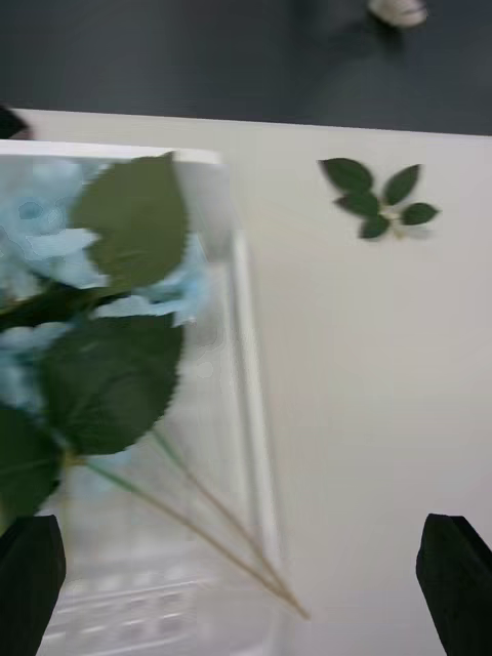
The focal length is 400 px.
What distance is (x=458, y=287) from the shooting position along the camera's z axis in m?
0.49

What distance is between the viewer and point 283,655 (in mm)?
331

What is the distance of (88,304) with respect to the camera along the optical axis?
0.33 meters

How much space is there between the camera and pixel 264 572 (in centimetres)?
34.8

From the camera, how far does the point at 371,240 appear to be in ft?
1.60

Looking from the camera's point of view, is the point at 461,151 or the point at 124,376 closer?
the point at 124,376

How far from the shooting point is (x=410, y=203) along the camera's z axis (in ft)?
1.70

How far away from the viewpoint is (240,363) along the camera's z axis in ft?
1.25

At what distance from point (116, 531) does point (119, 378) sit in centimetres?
13.4

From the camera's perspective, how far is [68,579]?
0.31 meters

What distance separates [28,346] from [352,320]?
12.61 inches

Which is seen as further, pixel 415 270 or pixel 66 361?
pixel 415 270

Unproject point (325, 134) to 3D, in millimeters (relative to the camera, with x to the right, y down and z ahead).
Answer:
(109, -258, 532)

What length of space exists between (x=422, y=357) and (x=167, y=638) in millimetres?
363

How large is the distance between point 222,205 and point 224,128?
0.19 meters

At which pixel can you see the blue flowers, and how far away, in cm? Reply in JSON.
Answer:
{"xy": [113, 267], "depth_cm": 30.3}

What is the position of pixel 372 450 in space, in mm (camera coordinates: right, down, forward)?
(129, 123, 402)

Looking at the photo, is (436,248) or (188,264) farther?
(436,248)
